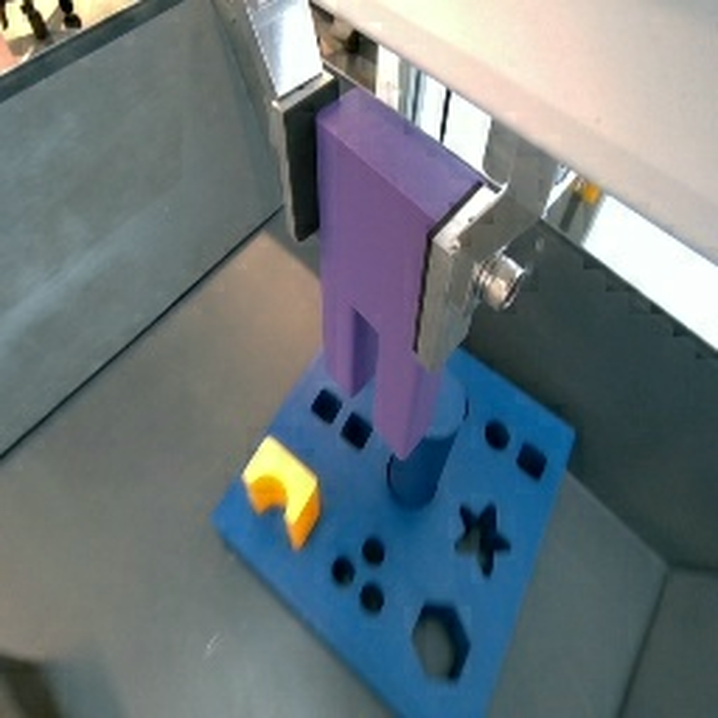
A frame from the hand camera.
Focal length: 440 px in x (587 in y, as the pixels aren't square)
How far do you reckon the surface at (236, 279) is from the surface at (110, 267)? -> 13.3 centimeters
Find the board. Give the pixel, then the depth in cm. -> (424, 511), 35.9 centimeters
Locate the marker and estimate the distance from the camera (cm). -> No marker in view, so I can't say.
